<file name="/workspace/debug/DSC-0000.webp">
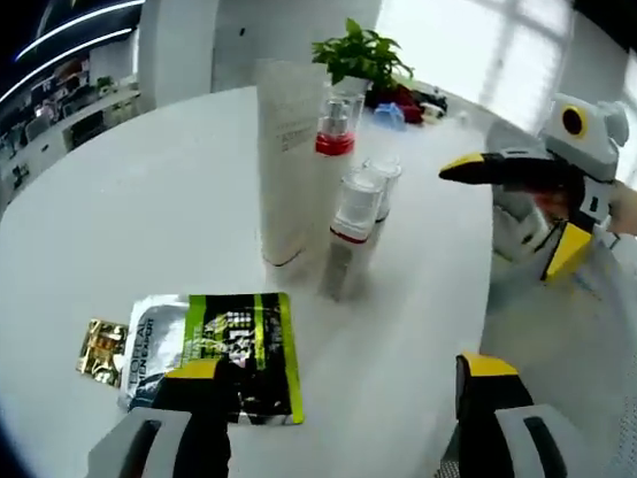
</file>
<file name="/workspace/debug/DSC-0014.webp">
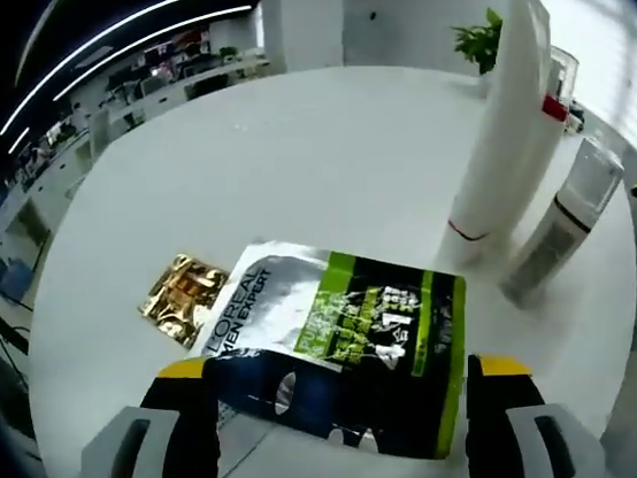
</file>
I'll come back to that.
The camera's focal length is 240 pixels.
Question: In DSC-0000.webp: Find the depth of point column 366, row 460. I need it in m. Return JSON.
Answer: {"result_m": 0.120}

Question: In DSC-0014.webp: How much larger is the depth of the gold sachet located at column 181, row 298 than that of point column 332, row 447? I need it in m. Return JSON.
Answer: {"result_m": 0.068}

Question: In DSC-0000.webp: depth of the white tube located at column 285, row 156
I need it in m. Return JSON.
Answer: {"result_m": 0.142}

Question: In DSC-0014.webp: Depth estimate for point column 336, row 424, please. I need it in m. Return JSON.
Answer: {"result_m": 0.095}

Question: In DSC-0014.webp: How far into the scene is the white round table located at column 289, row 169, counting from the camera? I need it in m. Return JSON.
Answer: {"result_m": 0.255}

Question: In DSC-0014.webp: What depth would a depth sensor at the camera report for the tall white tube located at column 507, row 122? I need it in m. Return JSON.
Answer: {"result_m": 0.075}

